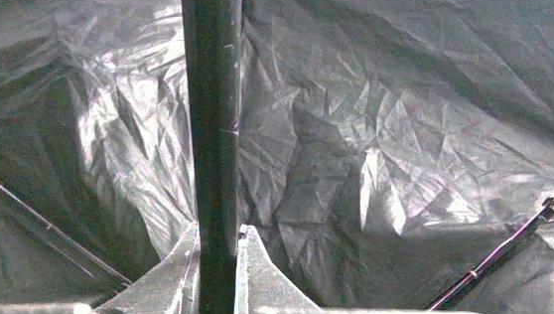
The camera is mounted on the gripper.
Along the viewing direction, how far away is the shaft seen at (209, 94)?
0.083m
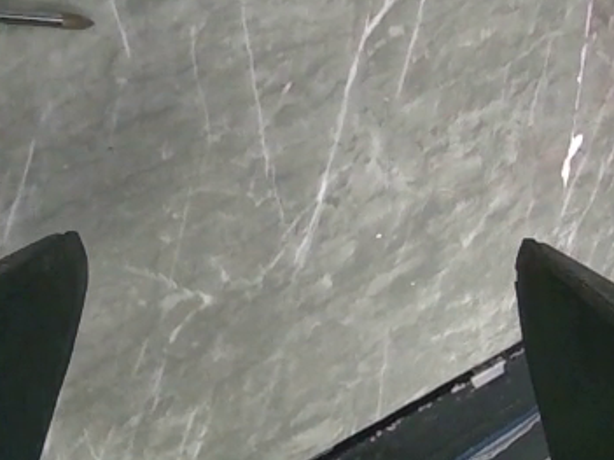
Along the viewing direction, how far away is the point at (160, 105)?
0.269m
